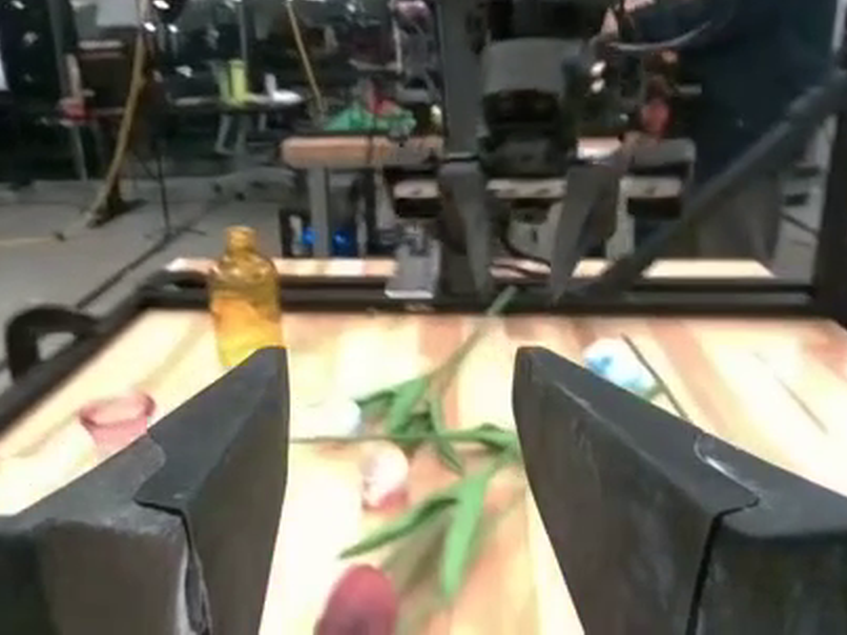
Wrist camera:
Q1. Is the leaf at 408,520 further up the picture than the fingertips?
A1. No

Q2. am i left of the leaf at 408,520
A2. Yes

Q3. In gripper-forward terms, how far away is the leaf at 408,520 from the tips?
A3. 23.5 centimeters

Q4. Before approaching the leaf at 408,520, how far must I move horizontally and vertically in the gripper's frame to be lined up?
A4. Right 3.1 centimeters and down 22.9 centimeters

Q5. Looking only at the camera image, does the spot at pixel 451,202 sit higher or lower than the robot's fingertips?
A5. Higher

